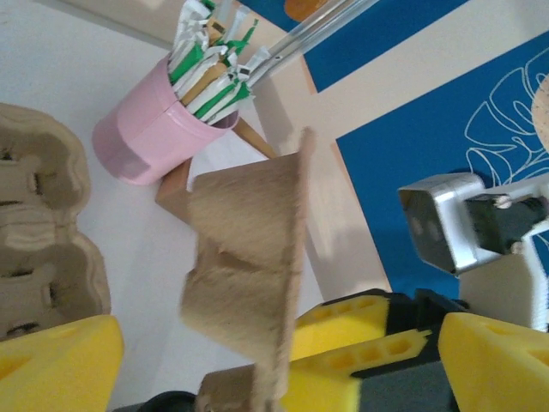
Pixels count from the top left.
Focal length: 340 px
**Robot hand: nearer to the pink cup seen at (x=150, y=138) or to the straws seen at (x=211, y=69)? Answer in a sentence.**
I'd say the straws.

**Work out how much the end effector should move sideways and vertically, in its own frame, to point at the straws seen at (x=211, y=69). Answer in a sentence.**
Shift 5.8 cm to the left and 5.3 cm up.

